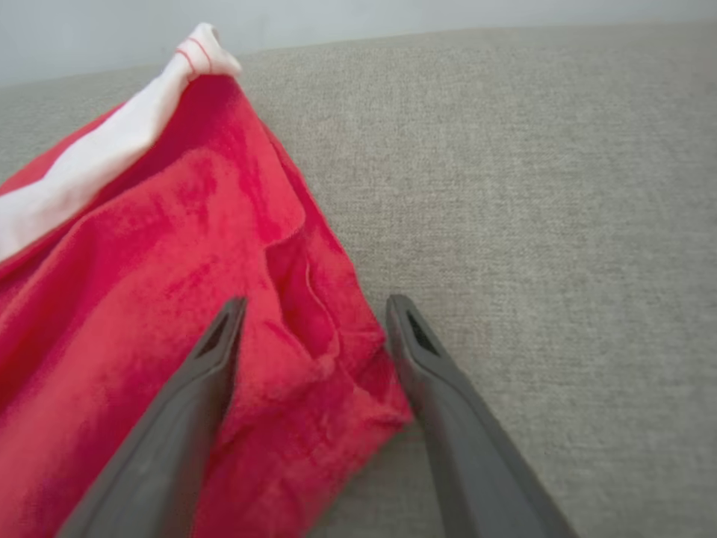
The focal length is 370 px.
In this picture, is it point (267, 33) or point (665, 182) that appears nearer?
point (665, 182)

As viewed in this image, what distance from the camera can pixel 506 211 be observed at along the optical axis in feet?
0.417

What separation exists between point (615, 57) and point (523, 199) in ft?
0.343

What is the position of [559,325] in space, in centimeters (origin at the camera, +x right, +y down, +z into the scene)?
(5.5, 1.6, 10.6)

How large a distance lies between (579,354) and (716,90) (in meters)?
0.142

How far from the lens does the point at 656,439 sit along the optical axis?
0.299ft

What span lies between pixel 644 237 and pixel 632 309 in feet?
0.089

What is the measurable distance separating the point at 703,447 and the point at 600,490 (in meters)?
0.028

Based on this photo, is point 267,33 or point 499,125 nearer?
point 499,125

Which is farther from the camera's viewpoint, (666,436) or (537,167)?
(537,167)

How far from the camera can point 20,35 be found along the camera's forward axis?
0.282 metres

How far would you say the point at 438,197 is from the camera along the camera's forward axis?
13.3 cm

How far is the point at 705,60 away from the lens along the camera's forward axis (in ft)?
0.544

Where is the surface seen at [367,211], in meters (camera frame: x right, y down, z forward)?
(0.003, -0.020, 0.131)

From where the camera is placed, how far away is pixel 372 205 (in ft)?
0.434

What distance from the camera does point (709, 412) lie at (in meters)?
0.094

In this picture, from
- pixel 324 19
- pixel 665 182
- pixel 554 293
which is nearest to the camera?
pixel 554 293

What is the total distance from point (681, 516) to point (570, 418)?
1.14 inches

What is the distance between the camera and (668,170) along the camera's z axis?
134 mm

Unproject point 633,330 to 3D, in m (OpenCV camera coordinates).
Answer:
(0.074, 0.017, 0.105)

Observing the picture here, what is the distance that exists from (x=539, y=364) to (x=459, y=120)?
101mm

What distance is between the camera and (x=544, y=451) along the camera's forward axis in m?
0.090

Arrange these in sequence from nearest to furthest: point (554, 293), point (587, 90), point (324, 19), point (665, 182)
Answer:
point (554, 293)
point (665, 182)
point (587, 90)
point (324, 19)
